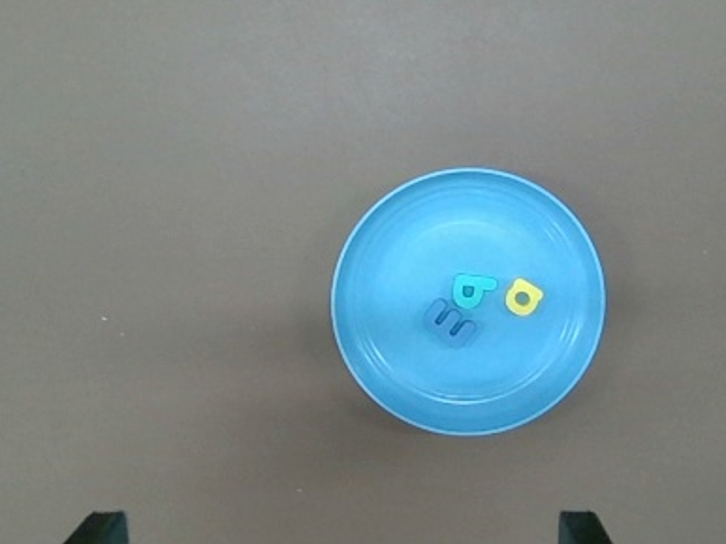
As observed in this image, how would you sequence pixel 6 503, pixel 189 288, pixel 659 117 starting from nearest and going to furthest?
pixel 659 117 → pixel 189 288 → pixel 6 503

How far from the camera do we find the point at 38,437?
590 millimetres

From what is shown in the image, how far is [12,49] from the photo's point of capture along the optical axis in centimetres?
54.4

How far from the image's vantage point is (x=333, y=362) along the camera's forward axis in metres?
0.565

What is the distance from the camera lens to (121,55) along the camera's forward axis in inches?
21.22

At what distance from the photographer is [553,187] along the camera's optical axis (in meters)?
0.534

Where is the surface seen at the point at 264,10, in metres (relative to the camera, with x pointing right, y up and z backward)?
(-0.072, 0.190, -0.527)

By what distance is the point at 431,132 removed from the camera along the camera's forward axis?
0.533 meters

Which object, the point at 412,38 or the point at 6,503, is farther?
the point at 6,503

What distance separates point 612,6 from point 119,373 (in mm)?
462

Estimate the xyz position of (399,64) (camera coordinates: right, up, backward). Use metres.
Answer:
(0.027, 0.151, -0.527)

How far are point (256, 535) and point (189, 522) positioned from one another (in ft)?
0.181

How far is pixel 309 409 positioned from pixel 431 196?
0.624 ft

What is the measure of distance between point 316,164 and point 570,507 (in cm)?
33.1

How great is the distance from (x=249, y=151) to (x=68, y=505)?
320 mm

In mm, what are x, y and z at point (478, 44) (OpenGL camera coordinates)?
(84, 165, -521)

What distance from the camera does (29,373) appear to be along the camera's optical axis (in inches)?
22.92

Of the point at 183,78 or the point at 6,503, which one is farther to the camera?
the point at 6,503

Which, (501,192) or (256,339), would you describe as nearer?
(501,192)

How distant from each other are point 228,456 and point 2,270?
226 mm

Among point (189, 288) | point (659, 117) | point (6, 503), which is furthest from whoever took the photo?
point (6, 503)

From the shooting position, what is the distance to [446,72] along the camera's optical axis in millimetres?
526

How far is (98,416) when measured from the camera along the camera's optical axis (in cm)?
58.4
